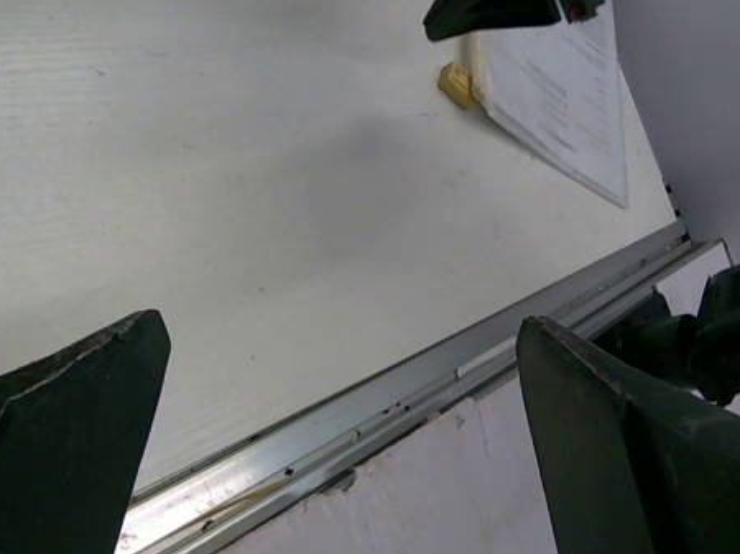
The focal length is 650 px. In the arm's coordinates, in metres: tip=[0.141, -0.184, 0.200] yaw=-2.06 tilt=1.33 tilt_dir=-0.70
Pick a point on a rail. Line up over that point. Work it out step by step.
Rail: at (392, 387)
Spot straight below the gripper: (79, 408)
Offset right in the image ≈ 0.187 m
Offset up in the image ≈ 0.029 m
Image right, in the arm's axes = (cos(yaw), sin(yaw)) = (cos(-2.06), sin(-2.06)) = (-0.470, -0.883)
Image up, in the arm's axes = (-sin(yaw), cos(yaw)) = (0.883, -0.470)
Move = offset right × image right + offset up × image up = 0.187 × (-0.470, -0.883) + 0.029 × (0.883, -0.470) = (-0.062, -0.179) m
New position = tip + move = (0.141, -0.184) + (-0.062, -0.179) = (0.079, -0.363) m
Length of the move = √((-0.062)² + (-0.179)²) = 0.189 m
Lined up to begin with (within 0.02 m)? 0.189 ≥ 0.02, so no
